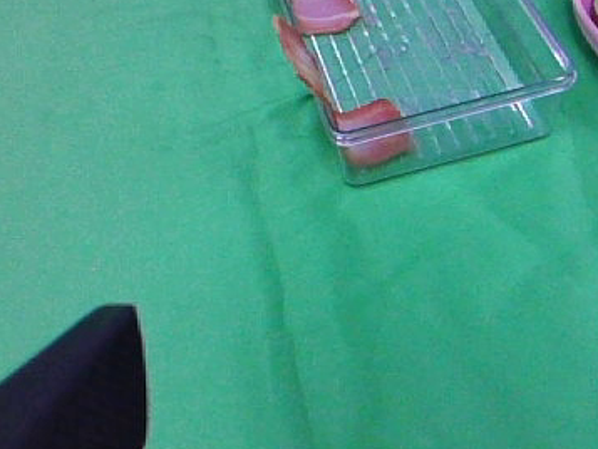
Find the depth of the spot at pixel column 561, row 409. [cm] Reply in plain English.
I'd estimate 36.5 cm.

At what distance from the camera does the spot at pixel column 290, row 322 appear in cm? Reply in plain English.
40.5 cm, roughly.

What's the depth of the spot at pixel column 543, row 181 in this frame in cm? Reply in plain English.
That's 43.4 cm.

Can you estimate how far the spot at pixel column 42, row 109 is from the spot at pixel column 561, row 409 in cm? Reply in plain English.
Estimated: 33.7 cm.

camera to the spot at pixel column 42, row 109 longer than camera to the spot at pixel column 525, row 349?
yes

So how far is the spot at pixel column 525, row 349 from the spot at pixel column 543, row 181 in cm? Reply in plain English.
roughly 9.9 cm

